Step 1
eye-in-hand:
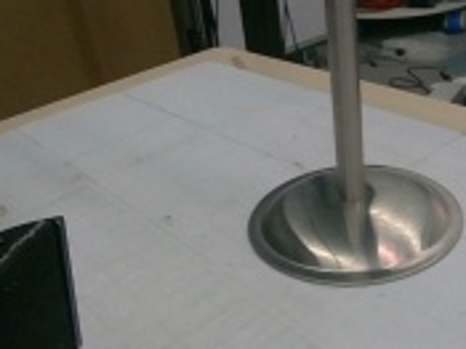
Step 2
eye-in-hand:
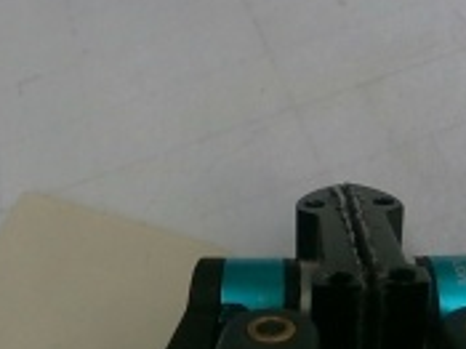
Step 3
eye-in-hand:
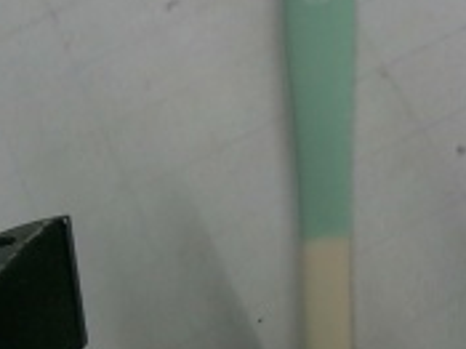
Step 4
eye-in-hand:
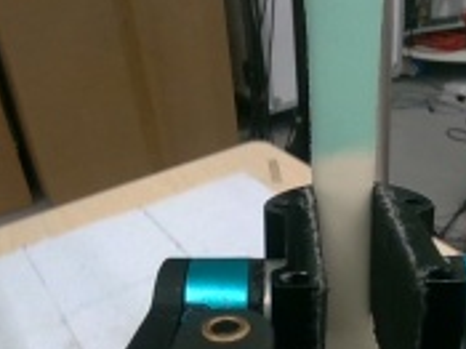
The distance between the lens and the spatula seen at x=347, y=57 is 8.9 cm.
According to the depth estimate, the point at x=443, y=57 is 283.6 cm from the camera.
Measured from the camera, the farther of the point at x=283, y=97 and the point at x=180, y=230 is the point at x=283, y=97.
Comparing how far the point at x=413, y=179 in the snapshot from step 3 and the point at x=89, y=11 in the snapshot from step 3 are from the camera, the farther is the point at x=89, y=11 in the snapshot from step 3.
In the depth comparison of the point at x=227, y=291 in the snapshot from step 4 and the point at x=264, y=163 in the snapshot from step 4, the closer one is the point at x=227, y=291 in the snapshot from step 4.
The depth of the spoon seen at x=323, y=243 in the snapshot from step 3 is 13.1 cm.
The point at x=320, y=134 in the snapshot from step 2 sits 13.0 cm from the camera.
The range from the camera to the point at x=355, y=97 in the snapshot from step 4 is 9.0 cm.
